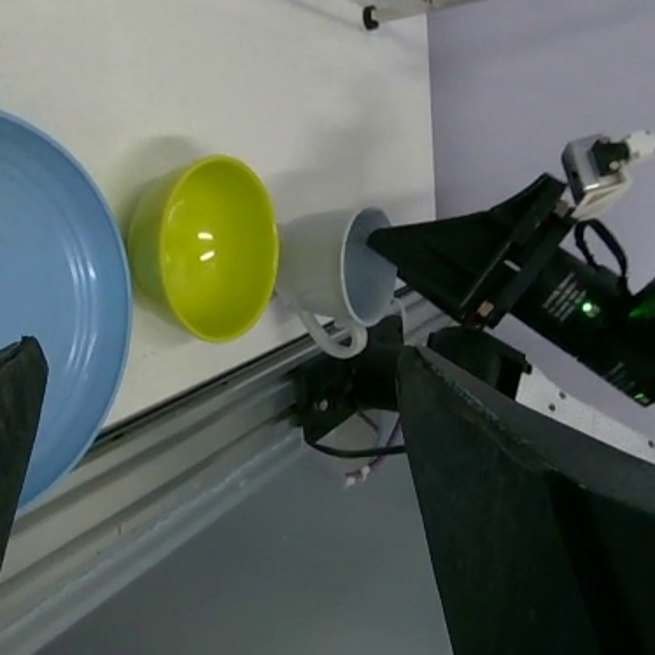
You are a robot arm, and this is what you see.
[request] Which way should a virtual pan shift the view, right or left, so that the lime-green bowl at (202, 233) drifts toward the centre?
1: right
2: left
[reply] 2: left
[request] If the robot shifts sideways to the camera's right, does it go away from or toward the lime-green bowl at (202, 233)?
1: toward
2: away from
[reply] 2: away from
